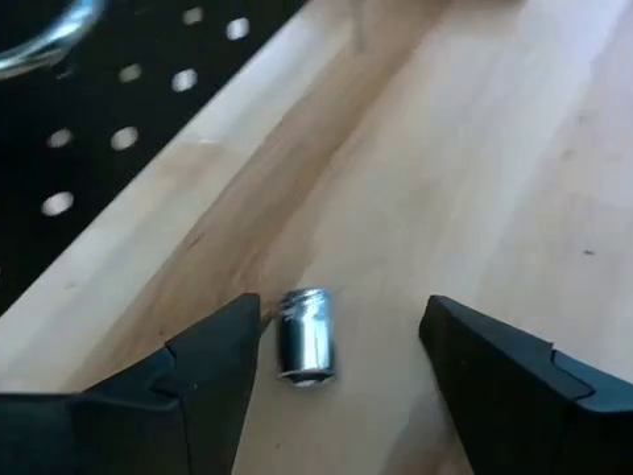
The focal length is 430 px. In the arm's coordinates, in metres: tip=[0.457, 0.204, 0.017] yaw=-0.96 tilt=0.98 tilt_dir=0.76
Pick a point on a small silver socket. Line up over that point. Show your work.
Small silver socket: at (306, 335)
Going straight down, the gripper lands at: (347, 317)
Error right in the picture ≈ -0.010 m
Error up in the picture ≈ -0.007 m
Picture right, in the arm's axes = (cos(yaw), sin(yaw)) = (cos(-0.96), sin(-0.96)) = (0.574, -0.819)
Picture up, in the arm's axes = (-sin(yaw), cos(yaw)) = (0.819, 0.574)
Move = error right * picture right + error up * picture up = -0.010 * (0.574, -0.819) + (-0.007) * (0.819, 0.574) = (-0.011, 0.004) m
Target = tip + move = (0.457, 0.204) + (-0.011, 0.004) = (0.446, 0.208) m
Length of the move = sqrt((-0.011)^2 + 0.004^2) = 0.012 m
Lined up already (within 0.02 m)? 0.012 < 0.02, so yes
